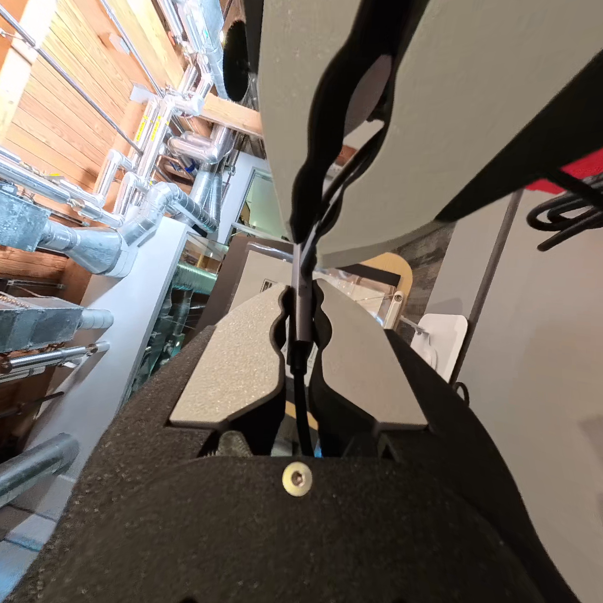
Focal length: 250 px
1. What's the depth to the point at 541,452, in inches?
10.5 inches, roughly.
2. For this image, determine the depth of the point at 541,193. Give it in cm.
Roughly 39.1 centimeters.
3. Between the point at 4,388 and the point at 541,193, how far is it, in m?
Roughly 4.075 meters in a straight line.
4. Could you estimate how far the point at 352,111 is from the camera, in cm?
Roughly 9.0 centimeters.
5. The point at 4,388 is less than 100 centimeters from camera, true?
No.
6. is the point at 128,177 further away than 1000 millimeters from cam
Yes.
